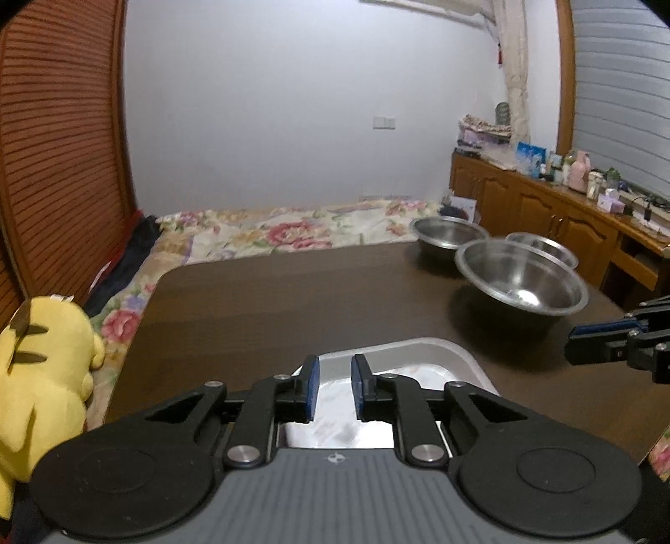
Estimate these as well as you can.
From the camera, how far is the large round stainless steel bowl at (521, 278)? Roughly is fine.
Roughly 388 millimetres from the viewpoint.
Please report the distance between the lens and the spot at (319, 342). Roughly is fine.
The depth is 310 millimetres.
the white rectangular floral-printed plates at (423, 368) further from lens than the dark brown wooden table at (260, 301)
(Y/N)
N.
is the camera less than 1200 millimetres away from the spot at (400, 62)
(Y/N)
N.
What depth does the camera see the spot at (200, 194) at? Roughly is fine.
About 2022 millimetres from the camera.
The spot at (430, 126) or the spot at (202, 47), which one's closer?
Pretty sure it's the spot at (202, 47).
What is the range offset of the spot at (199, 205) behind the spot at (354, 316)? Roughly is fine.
I'd say 1716 millimetres.
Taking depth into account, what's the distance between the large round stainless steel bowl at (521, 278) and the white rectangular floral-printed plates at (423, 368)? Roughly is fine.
I get 244 millimetres.
